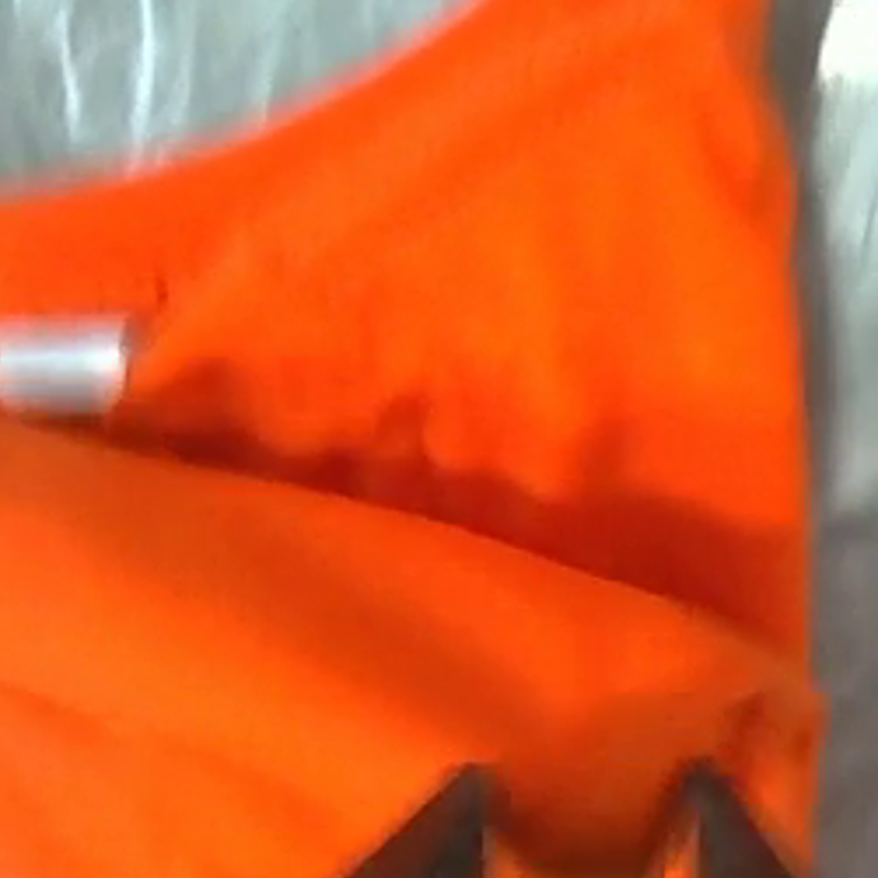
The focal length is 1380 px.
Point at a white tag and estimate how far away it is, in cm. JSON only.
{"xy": [54, 365], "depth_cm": 21.4}
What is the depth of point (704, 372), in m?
0.181
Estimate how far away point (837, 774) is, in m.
0.210
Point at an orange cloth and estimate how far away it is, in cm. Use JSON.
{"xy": [435, 494], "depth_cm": 20.2}
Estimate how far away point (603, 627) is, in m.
0.181
